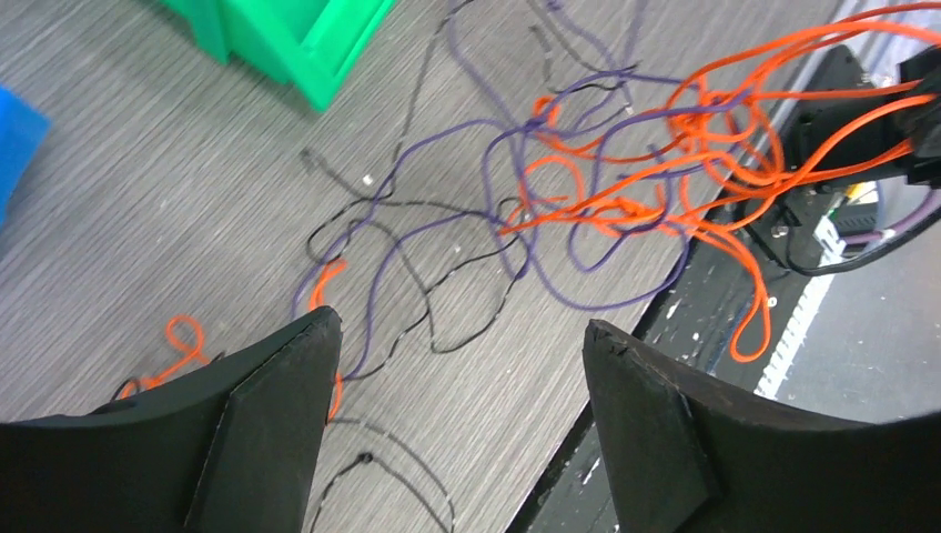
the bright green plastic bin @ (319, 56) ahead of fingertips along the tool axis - 12.3 centimetres
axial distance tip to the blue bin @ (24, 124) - 7.0 centimetres
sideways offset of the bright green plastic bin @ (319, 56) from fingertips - left: 6.3 centimetres
